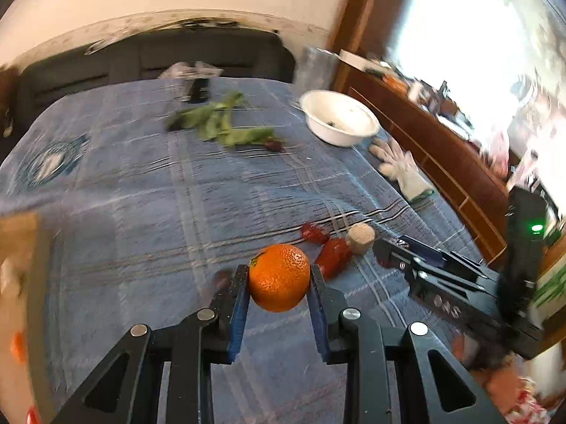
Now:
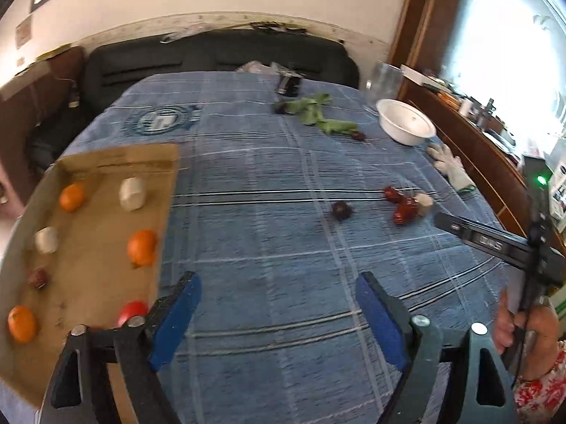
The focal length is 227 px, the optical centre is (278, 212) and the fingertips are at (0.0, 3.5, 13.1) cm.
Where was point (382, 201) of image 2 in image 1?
[299, 244]
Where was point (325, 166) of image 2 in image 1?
[214, 207]
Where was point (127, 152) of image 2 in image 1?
[2, 226]
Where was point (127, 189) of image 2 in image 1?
[4, 275]
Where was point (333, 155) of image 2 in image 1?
[227, 186]
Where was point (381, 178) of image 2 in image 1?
[298, 209]
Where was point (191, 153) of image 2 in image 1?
[61, 214]
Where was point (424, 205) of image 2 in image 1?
[362, 243]
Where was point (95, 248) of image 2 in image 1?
out of view
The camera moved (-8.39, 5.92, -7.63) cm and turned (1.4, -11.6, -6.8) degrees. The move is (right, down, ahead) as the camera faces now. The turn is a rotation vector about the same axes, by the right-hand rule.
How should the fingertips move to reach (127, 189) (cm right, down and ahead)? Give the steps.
In image 1: (4, 275)
Lens distortion: too large to triangulate
Depth by eye ≈ 20.2 cm
Right of the camera ≈ -16.1 cm
Down from the camera ≈ -2.4 cm
Offset = (right, down, depth) - fingertips = (-16.1, -2.4, 20.2) - (0.0, 3.5, 13.1) = (-16.1, -5.9, 7.1) cm
Between the fingers? no
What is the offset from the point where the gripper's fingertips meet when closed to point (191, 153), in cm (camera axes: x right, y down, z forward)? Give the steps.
In image 1: (61, 214)
Lens distortion: too large to triangulate
Depth by eye ≈ 28.2 cm
Right of the camera ≈ -11.7 cm
Down from the camera ≈ -7.9 cm
Offset = (right, down, depth) - fingertips = (-11.7, -7.9, 28.2) - (0.0, 3.5, 13.1) = (-11.7, -11.4, 15.1) cm
Between the fingers? no
